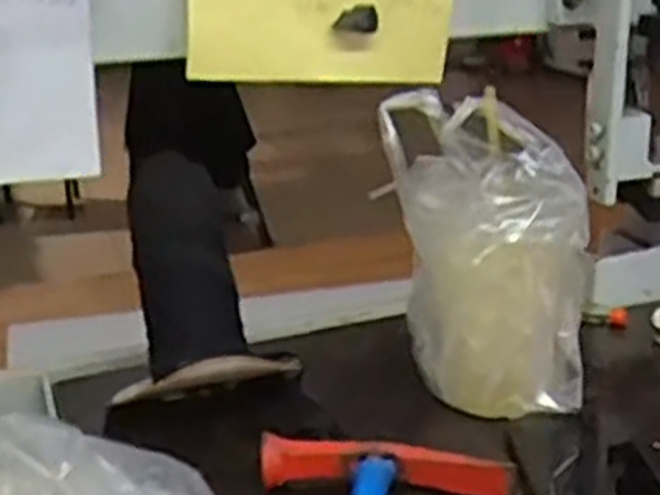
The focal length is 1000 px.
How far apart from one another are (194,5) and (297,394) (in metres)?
0.28

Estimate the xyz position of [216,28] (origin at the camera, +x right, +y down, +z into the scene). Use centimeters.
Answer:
(-7.8, -15.4, 71.8)

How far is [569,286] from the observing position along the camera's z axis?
643 mm

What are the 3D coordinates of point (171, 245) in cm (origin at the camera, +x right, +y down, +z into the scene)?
(-11.1, -0.1, 73.2)

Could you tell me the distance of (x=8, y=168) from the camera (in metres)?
0.72

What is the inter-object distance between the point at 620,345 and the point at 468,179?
0.925ft

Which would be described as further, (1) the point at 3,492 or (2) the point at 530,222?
(2) the point at 530,222

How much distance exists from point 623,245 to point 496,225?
0.40m

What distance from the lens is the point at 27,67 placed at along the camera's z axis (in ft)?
2.30

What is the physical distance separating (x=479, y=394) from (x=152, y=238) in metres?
0.26

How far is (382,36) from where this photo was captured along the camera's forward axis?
77.3cm

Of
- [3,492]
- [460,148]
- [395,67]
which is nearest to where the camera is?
[3,492]

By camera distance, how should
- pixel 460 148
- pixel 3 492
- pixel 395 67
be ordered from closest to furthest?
pixel 3 492 < pixel 460 148 < pixel 395 67

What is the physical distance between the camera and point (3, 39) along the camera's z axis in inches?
27.08

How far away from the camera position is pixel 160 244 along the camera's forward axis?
733 mm

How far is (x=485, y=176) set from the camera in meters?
0.64

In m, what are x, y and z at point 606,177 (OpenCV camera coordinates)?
(0.234, -0.059, 0.831)

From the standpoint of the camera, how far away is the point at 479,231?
617 mm

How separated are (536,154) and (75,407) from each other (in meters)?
0.39

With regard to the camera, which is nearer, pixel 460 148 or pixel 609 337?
pixel 460 148

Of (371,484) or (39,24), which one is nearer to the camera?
(371,484)

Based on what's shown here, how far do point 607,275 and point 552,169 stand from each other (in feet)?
0.76

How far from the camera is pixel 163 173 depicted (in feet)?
2.43
